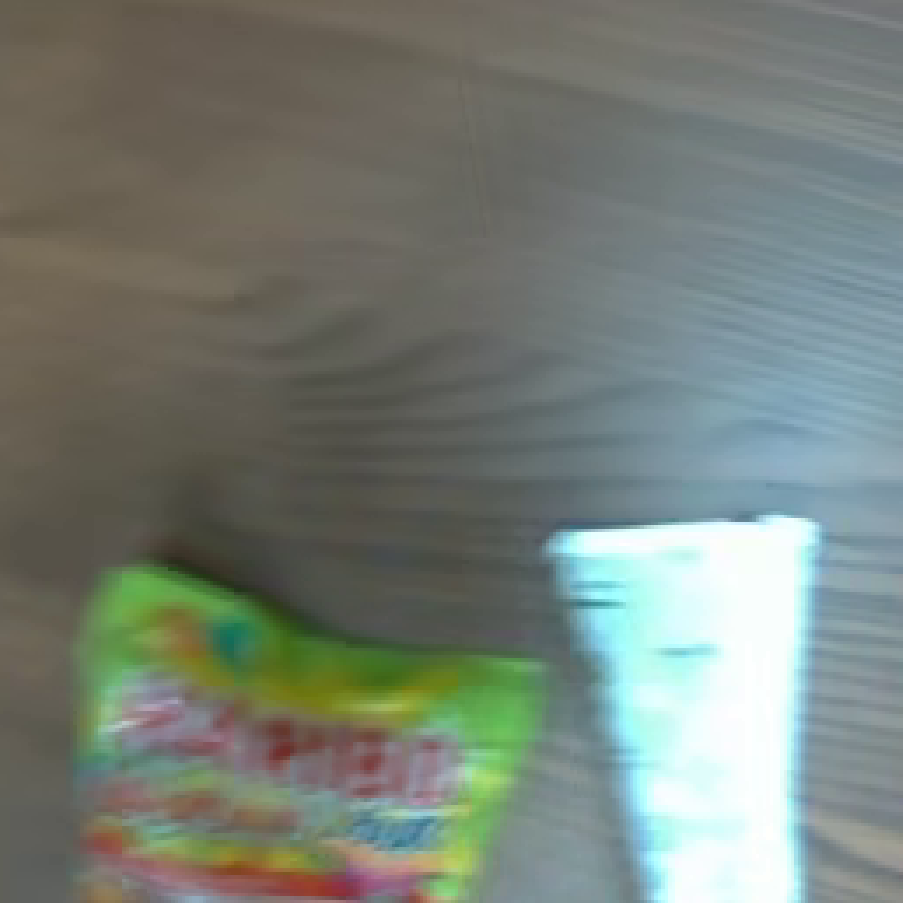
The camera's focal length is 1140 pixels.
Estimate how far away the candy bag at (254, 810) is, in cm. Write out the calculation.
Real span ~ 12.8 cm
Opposite edges: (86, 807), (499, 815)
Apparent span = sqrt((499 - 86)**2 + (815 - 807)**2) = 413 px
Depth = focal length * real span / apparent span = 1140 * 12.8 / 413 = 35.3 cm
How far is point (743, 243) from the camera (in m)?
0.374
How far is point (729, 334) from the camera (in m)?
0.374
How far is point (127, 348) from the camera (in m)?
0.386
